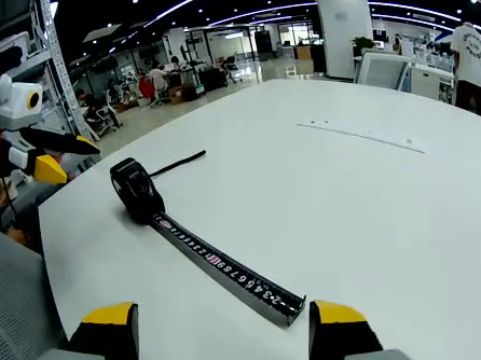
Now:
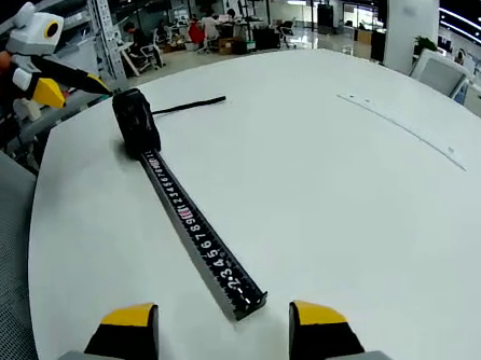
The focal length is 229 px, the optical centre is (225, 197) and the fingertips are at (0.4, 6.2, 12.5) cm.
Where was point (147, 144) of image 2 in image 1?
[152, 209]
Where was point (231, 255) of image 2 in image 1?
[266, 280]
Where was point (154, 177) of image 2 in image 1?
[172, 236]
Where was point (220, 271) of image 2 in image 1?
[262, 294]
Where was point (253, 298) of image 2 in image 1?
[296, 304]
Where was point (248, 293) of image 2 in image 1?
[290, 303]
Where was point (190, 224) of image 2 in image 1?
[222, 267]
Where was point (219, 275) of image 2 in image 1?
[263, 297]
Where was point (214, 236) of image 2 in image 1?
[246, 271]
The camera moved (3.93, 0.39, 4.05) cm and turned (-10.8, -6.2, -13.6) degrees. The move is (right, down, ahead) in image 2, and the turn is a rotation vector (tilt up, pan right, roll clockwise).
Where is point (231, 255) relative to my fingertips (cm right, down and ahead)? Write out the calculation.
In image 1: (266, 280)
Lens distortion: small
Without the rotation = (266, 280) rotated by (10.8, 6.2, 13.6) degrees = (274, 245)
Parallax in x = 274 - 231 = 43 px
Pixels from centre = 274 - 225 = 49 px
Depth = (focal length × move right - pixels from centre × move ahead) / parallax = (229 × 3.93 - 49 × 4.05) / 43 = (899.97 - 198.45) / 43 = 701.52 / 43 = 16.3 cm
Right of the camera ≈ 0.4 cm
Down from the camera ≈ 4.3 cm
Offset = (right, down, depth) - fingertips = (0.4, 4.3, 16.3) - (0.4, 6.2, 12.5) = (0.0, -1.9, 3.8) cm
Between the fingers? no
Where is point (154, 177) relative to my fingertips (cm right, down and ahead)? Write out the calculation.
In image 1: (172, 236)
Lens distortion: small
Without the rotation = (172, 236) rotated by (10.8, 6.2, 13.6) degrees = (195, 182)
Parallax in x = 195 - 154 = 41 px
Pixels from centre = 195 - 225 = -30 px
Depth = (focal length × move right - pixels from centre × move ahead) / parallax = (229 × 3.93 - (-30) × 4.05) / 41 = (899.97 - (-121.5)) / 41 = 1021.47 / 41 = 24.9 cm
Right of the camera ≈ -8.0 cm
Down from the camera ≈ -2.3 cm
Offset = (right, down, depth) - fingertips = (-8.0, -2.3, 24.9) - (0.4, 6.2, 12.5) = (-8.4, -8.5, 12.4) cm
Between the fingers? no
